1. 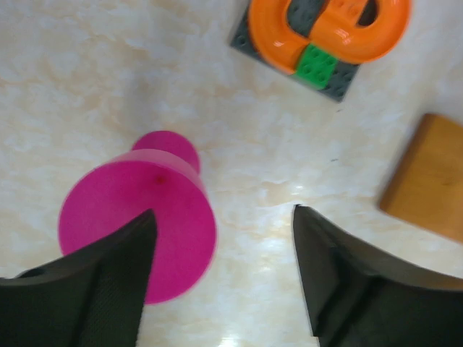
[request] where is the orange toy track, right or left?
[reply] right
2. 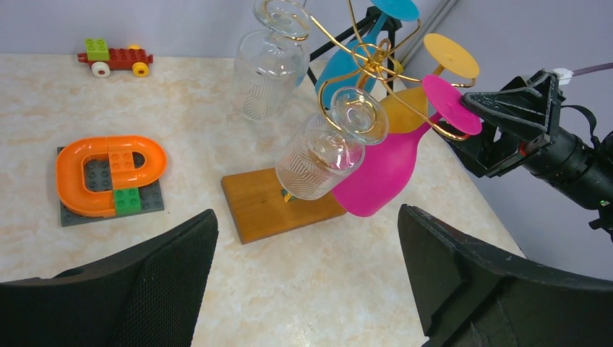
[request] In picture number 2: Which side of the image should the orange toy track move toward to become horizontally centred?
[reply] right
